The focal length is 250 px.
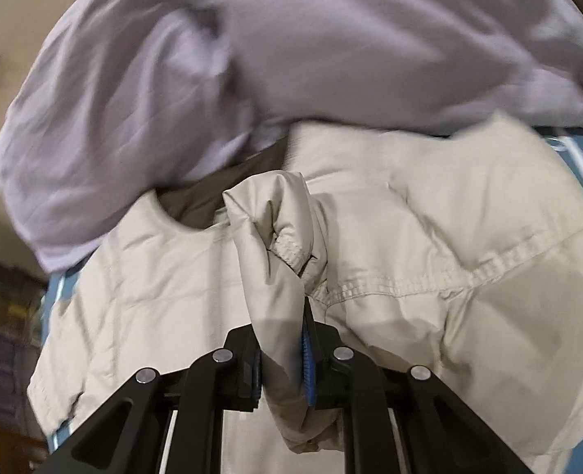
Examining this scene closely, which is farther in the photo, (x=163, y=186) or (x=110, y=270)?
(x=163, y=186)

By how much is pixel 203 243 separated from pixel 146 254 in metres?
0.07

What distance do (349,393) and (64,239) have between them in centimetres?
47.7

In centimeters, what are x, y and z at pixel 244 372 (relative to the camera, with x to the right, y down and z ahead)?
(-1.5, 4.3, 7.2)

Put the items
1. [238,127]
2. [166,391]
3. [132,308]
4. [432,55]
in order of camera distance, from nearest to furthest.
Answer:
[166,391], [432,55], [132,308], [238,127]

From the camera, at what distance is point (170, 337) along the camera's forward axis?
16.6 cm

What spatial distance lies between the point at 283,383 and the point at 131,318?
17.2 cm

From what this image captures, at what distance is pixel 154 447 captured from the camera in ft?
0.14

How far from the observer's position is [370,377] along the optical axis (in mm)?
65

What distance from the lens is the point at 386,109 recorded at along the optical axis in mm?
215

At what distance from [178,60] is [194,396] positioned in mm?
273

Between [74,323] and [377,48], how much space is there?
420 millimetres

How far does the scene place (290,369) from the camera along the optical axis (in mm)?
85

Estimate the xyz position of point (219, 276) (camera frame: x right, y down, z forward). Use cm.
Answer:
(-5.3, 2.9, 18.1)

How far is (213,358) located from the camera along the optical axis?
74 mm

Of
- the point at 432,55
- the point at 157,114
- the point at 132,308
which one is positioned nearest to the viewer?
the point at 432,55

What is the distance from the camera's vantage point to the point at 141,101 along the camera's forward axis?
0.20 meters

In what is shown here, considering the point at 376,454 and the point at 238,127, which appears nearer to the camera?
the point at 376,454

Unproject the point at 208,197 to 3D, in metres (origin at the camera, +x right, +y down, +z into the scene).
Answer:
(-0.076, -0.037, 0.223)

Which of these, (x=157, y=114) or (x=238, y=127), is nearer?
(x=157, y=114)

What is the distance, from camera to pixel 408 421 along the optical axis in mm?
54

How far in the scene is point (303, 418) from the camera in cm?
8.9

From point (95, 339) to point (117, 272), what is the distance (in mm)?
77
